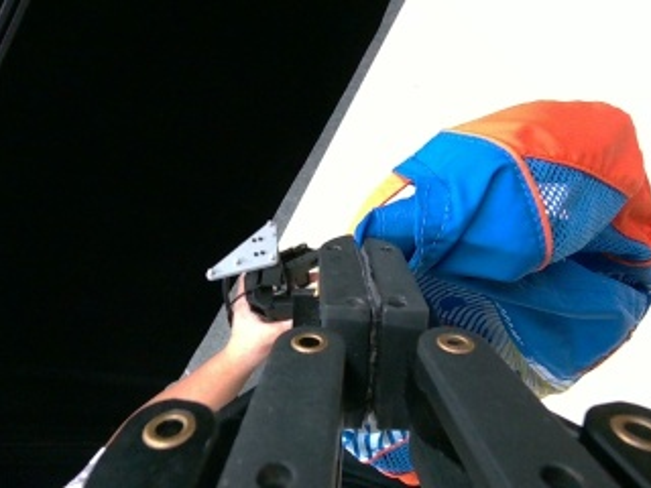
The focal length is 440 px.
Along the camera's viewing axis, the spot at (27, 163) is 1014 mm out.
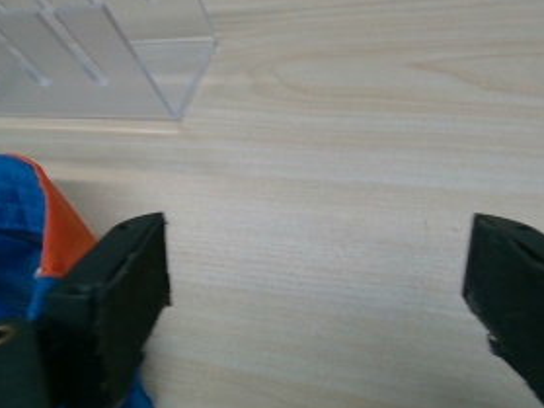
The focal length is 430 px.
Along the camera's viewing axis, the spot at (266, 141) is 198 mm out.
